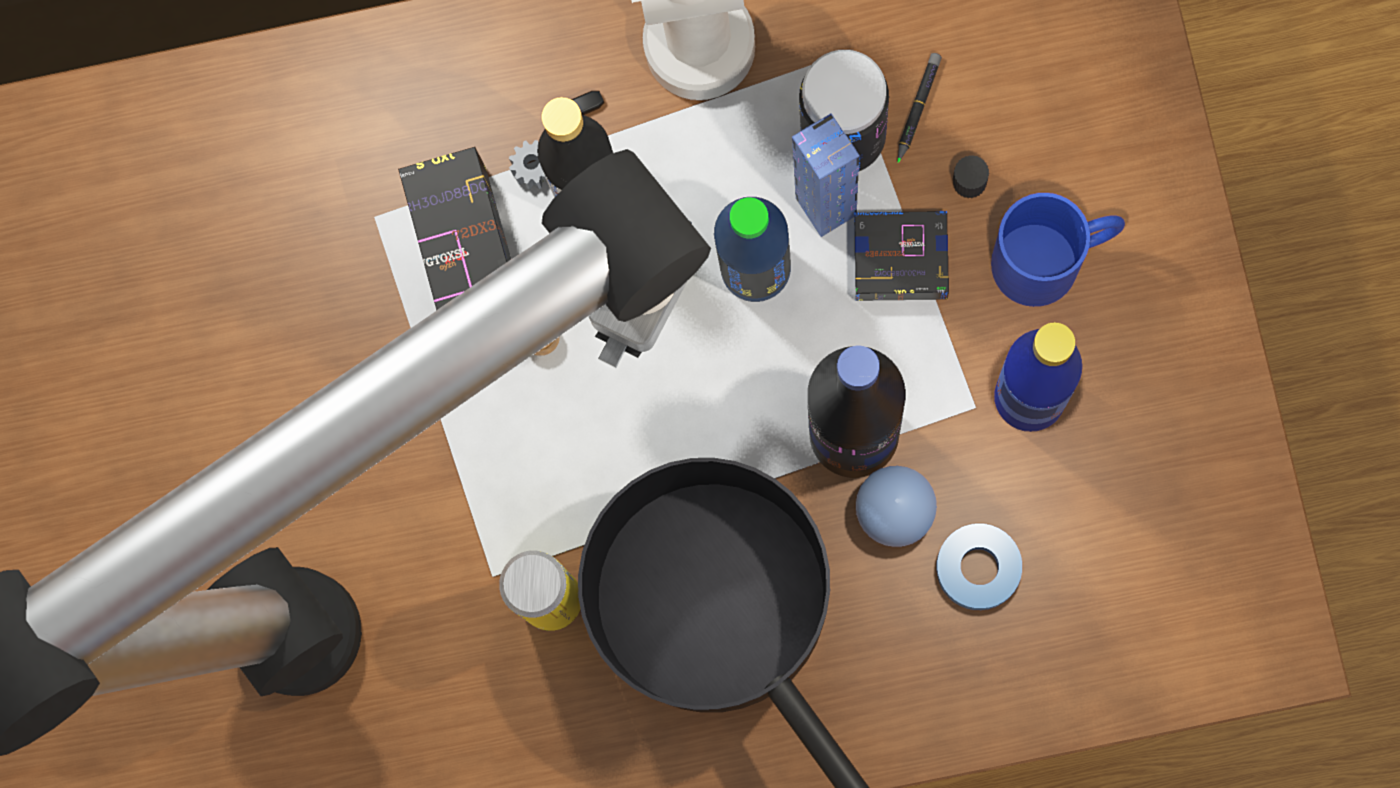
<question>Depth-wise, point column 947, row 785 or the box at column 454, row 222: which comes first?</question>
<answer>box at column 454, row 222</answer>
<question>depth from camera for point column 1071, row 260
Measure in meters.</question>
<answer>2.05</answer>
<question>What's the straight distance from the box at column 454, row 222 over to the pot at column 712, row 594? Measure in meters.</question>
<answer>0.38</answer>
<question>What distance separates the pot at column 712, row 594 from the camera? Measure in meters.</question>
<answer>2.02</answer>
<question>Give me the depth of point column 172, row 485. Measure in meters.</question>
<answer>2.06</answer>
